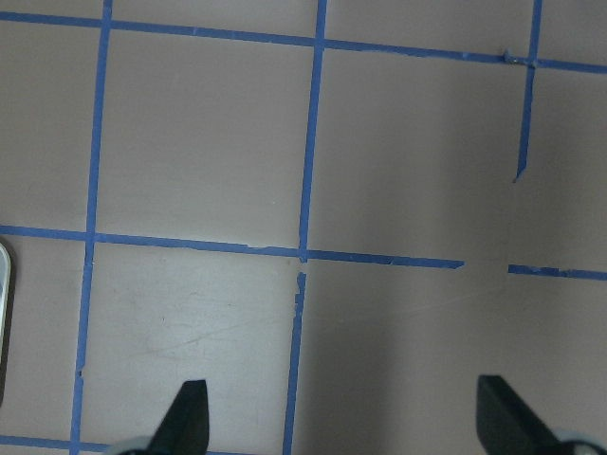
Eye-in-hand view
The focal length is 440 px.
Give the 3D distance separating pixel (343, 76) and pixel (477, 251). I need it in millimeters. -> About 253 millimeters.
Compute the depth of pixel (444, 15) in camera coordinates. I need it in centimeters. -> About 50.2 centimeters.
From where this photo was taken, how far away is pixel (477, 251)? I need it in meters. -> About 0.506 meters.
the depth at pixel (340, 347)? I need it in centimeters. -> About 50.5 centimeters.
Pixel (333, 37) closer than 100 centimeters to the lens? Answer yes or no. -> Yes.
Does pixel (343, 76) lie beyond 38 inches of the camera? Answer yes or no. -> No.
